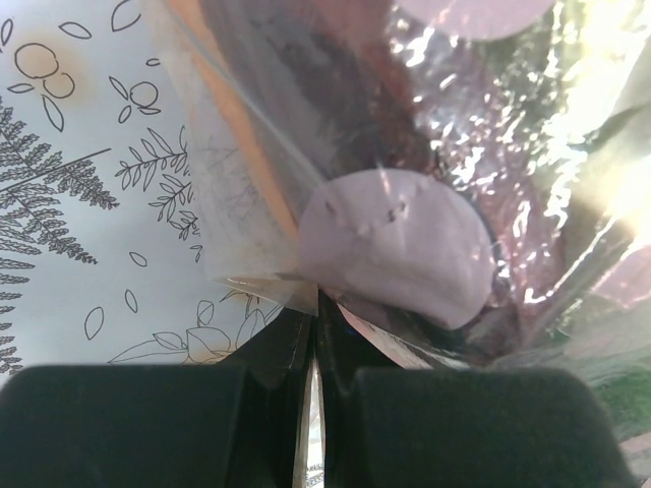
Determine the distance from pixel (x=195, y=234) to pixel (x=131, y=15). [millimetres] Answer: 61 mm
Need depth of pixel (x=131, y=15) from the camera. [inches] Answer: 3.9 in
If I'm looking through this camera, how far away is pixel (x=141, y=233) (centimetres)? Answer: 12.1 cm
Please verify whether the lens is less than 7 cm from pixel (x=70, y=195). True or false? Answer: False
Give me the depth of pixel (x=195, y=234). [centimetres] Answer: 12.7 cm
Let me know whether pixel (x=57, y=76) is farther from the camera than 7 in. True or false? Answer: False
